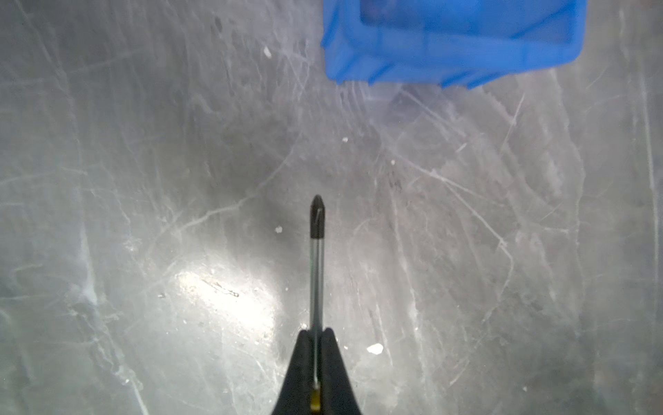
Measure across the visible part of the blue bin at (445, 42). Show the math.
Actual span ≈ 14.2 cm
Edge pixels: (321, 43), (582, 43)
Apparent span = 582 - 321 = 261 px
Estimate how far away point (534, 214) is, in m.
0.206
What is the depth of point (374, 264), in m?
0.174
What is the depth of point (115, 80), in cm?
12.7
